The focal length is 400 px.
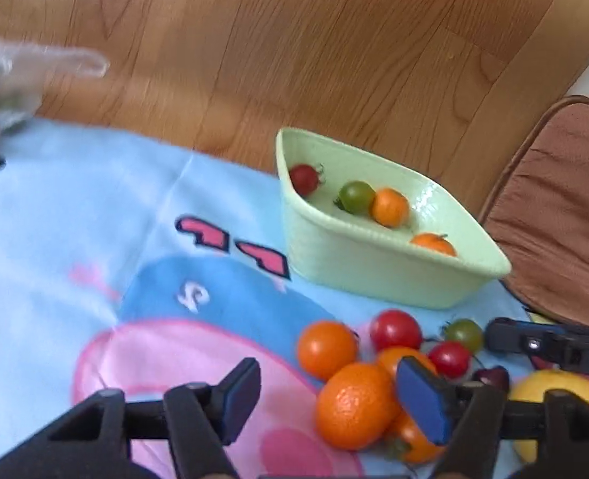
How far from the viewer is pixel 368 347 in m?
0.219

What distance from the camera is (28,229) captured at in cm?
19.6

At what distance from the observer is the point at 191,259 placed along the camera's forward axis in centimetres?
22.8

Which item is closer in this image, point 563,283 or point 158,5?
point 158,5

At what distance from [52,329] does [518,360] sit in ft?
0.983

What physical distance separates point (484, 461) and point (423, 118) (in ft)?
1.271

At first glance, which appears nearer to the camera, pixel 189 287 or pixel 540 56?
pixel 189 287

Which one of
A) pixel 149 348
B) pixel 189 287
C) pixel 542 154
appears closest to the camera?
pixel 149 348

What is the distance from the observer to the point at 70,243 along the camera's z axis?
20.1cm

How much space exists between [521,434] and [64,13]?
0.478 m

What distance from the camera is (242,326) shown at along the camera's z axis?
0.653 ft

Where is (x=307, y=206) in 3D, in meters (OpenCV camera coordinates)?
(0.007, -0.018, 0.215)

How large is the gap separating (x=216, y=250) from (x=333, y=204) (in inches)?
5.64

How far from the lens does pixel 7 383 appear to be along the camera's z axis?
12.4cm

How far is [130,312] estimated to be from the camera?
0.180 meters

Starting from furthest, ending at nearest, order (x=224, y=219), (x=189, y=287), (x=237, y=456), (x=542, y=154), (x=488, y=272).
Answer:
(x=542, y=154) > (x=224, y=219) > (x=488, y=272) > (x=189, y=287) > (x=237, y=456)

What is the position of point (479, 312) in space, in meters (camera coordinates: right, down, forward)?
(0.150, 0.057, 0.294)

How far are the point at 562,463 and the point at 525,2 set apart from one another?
402 mm

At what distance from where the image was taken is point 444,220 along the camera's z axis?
345 millimetres

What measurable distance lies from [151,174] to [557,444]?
29.9 cm

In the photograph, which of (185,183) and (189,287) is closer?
(189,287)

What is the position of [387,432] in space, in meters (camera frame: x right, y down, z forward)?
(0.040, 0.086, 0.158)

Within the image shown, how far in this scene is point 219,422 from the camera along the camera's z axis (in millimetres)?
94
